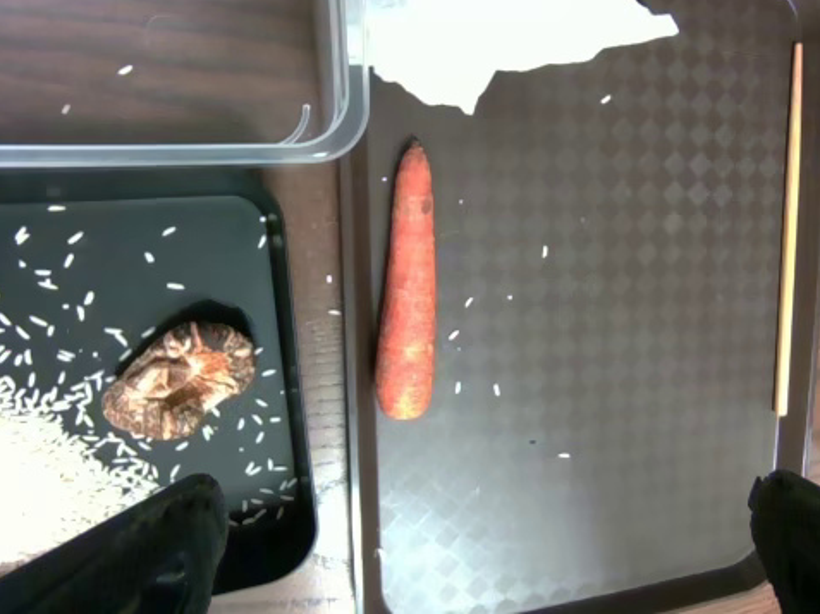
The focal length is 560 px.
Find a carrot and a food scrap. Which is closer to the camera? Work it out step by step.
Carrot: pixel (408, 289), depth ≈ 27.7 cm
Food scrap: pixel (177, 377), depth ≈ 25.1 cm
Compare the depths: 25.1 < 27.7
Answer: food scrap
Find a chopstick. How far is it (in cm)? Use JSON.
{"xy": [789, 219], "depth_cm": 36.5}
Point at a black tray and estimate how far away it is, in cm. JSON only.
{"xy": [274, 269], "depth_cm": 27.2}
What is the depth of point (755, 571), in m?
0.385
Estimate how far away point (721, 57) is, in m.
0.335
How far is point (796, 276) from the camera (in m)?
0.373
